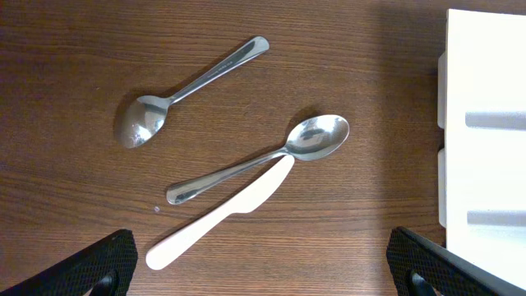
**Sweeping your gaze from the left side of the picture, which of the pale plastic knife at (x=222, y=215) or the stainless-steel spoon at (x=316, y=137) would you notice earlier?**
the pale plastic knife

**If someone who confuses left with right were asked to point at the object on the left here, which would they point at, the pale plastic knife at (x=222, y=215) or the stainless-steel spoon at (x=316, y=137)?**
the stainless-steel spoon

